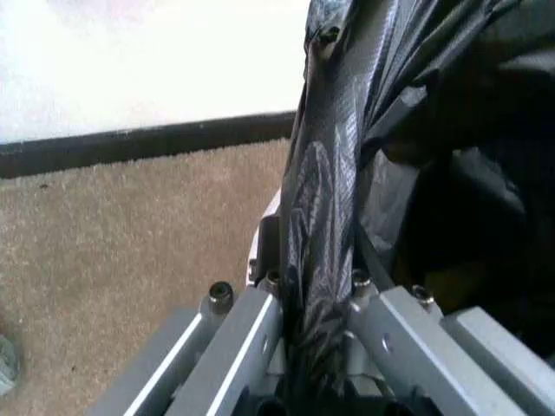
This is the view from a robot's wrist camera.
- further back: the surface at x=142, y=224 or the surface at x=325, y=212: The surface at x=142, y=224.
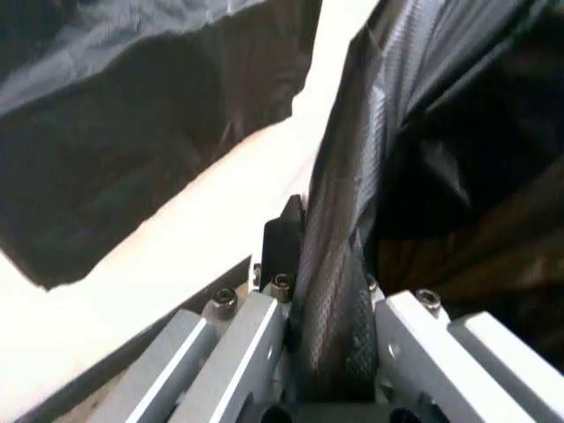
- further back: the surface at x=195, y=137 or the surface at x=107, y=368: The surface at x=107, y=368.
